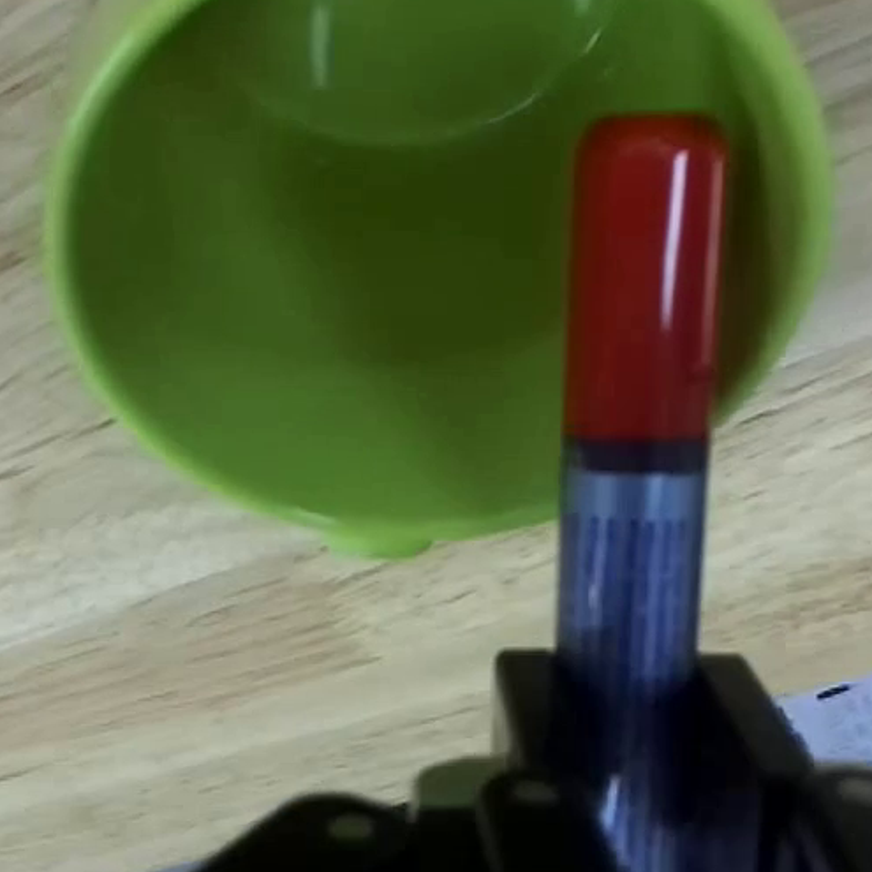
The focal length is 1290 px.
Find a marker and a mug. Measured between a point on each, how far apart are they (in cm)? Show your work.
Marker: pixel (635, 513), depth ≈ 15.1 cm
Mug: pixel (339, 303), depth ≈ 19.4 cm
Offset in the image plane ≈ 5.0 cm
Depth offset = 19.4 - 15.1 = 4.3 cm
Total distance = √(offset in the image plane² + depth offset²) = √(5.0² + 4.3²) = 6.6 cm
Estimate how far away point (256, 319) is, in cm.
18.3
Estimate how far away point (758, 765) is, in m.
0.139
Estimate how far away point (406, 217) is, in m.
0.213
